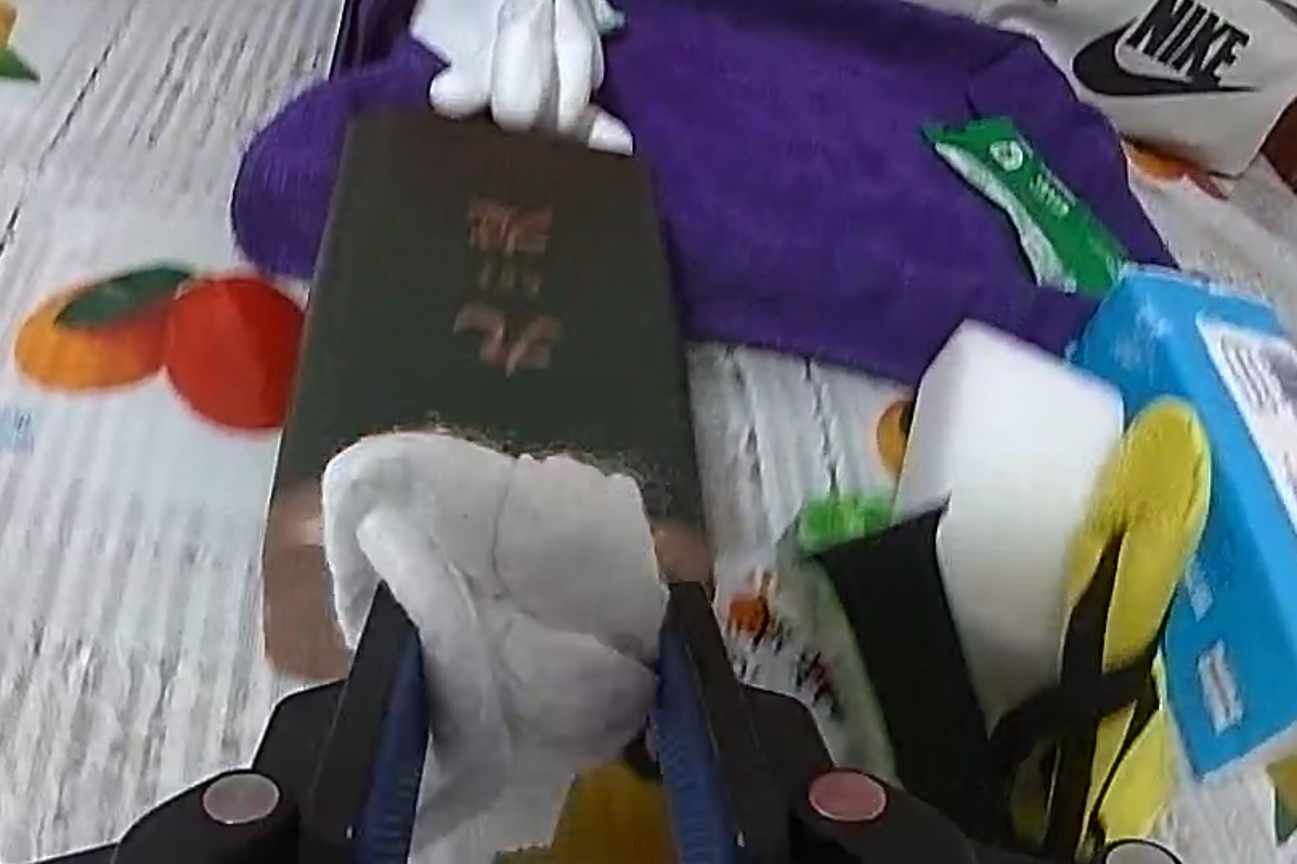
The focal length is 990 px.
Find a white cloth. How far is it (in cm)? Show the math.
Location: (522, 567)
Opposite edges: (443, 434), (569, 770)
Apparent span = sqrt((569 - 443)^2 + (770 - 434)^2) = 359 px
Physical span ≈ 4.5 cm
Distance = focal length * physical span / apparent span = 990 * 4.5 / 359 = 12.4 cm
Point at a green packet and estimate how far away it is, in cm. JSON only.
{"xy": [1066, 241], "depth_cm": 36.1}
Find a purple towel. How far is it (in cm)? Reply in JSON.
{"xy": [772, 97], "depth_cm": 39.9}
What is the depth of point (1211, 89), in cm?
45.8
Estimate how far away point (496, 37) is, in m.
0.302
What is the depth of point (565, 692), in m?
0.113
